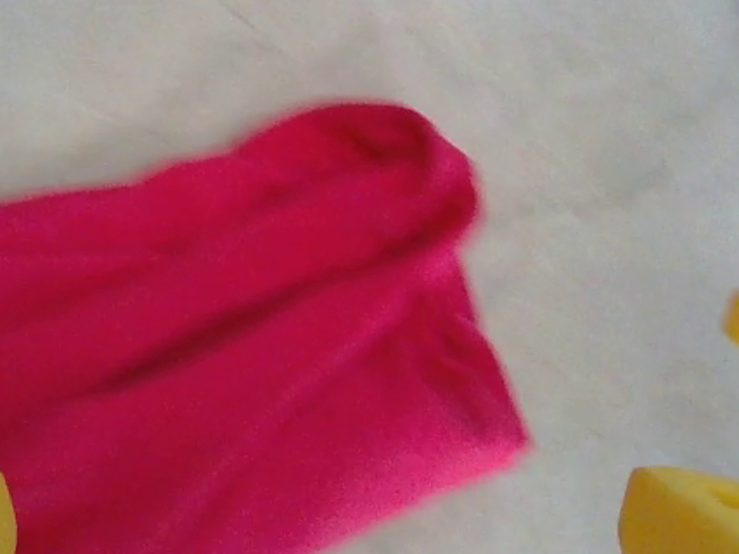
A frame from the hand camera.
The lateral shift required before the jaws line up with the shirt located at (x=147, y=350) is 5.6 centimetres left.
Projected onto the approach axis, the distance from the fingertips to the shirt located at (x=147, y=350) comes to 12.5 centimetres.
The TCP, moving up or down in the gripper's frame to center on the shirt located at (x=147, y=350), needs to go 6.1 centimetres down.
